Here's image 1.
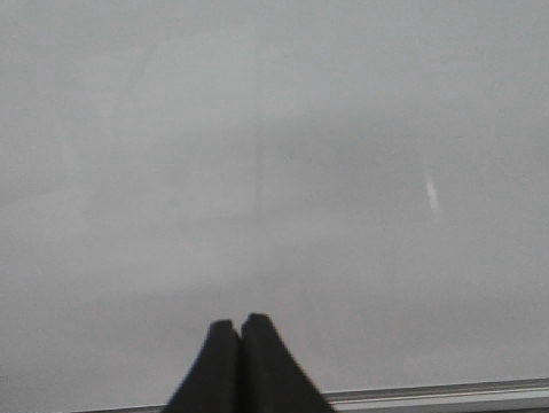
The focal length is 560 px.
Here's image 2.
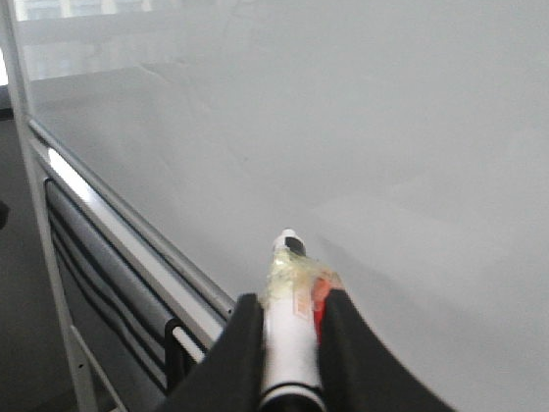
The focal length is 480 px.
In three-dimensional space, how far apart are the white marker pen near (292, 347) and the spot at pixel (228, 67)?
23.7 centimeters

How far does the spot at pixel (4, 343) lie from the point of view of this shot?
105.7 centimeters

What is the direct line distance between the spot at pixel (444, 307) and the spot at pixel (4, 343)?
108.8 centimeters

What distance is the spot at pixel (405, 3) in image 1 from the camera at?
21.2 centimeters

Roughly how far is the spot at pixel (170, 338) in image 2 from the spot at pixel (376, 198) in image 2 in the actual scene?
35.4 centimeters

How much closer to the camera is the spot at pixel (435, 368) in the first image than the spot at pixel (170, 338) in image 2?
21.3 centimeters

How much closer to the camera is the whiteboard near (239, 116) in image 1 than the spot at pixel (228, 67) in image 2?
6.6 centimeters

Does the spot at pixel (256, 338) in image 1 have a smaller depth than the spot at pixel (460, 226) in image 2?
yes

